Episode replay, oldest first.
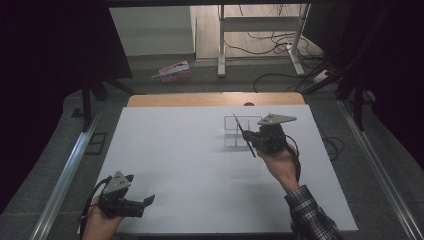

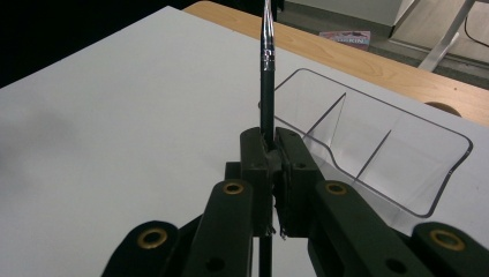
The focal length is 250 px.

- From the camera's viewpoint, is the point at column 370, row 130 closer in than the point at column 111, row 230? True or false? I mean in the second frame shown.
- True
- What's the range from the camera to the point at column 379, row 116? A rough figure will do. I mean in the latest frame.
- 0.19 meters
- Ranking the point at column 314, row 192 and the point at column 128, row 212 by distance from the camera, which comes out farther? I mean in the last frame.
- The point at column 128, row 212
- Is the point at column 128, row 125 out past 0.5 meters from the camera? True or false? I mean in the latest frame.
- False
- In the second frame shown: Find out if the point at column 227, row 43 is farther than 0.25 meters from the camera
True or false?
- True
